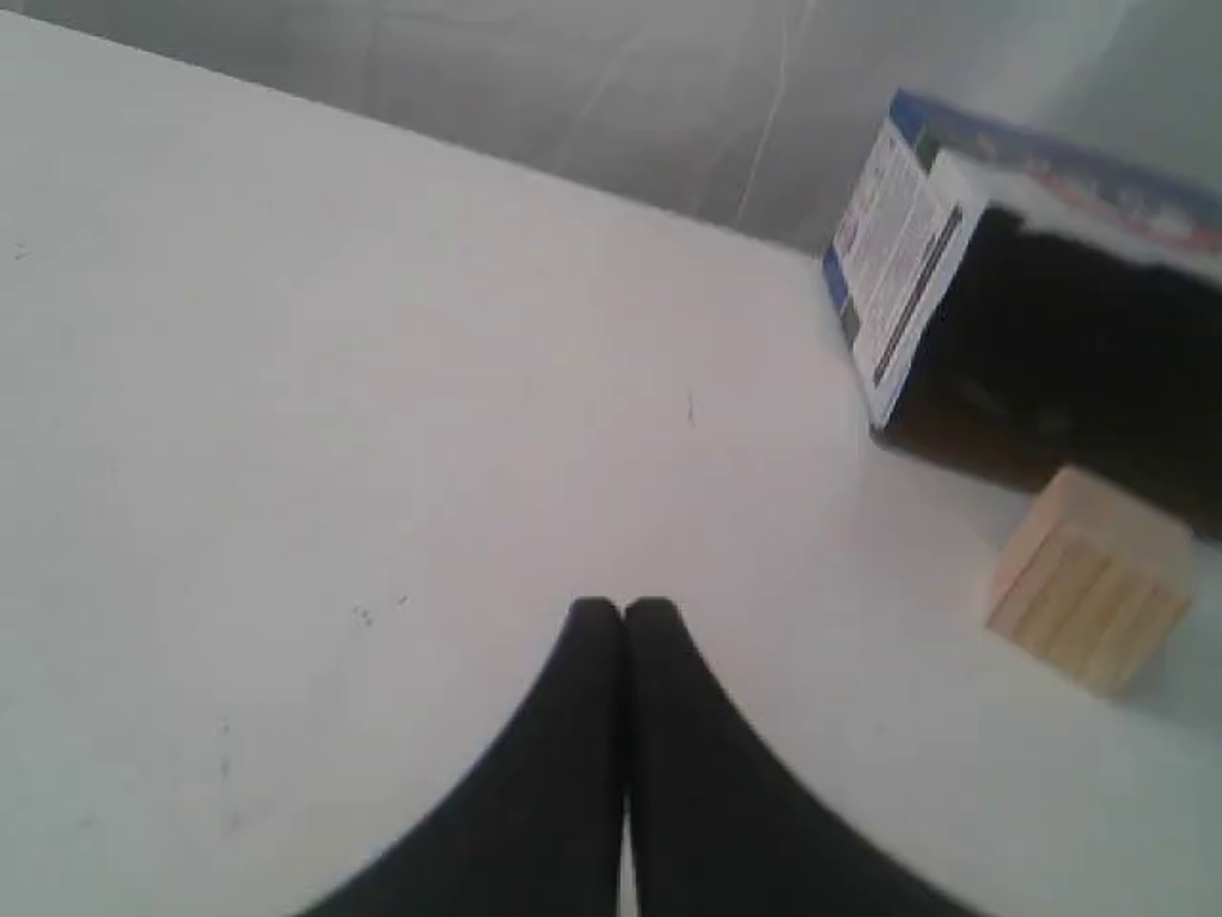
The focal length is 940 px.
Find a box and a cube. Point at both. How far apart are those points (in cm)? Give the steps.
Box: at (1041, 308), depth ≈ 50.0 cm
Cube: at (1089, 579), depth ≈ 40.7 cm
Difference across the image ≈ 12.9 cm
Depth difference = 50.0 − 40.7 = 9.3 cm
Distance = √(difference across the image² + depth difference²) = √(12.9² + 9.3²) = 15.9 cm
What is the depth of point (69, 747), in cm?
25.6
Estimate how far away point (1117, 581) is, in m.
0.403
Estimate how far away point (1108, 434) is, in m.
0.564
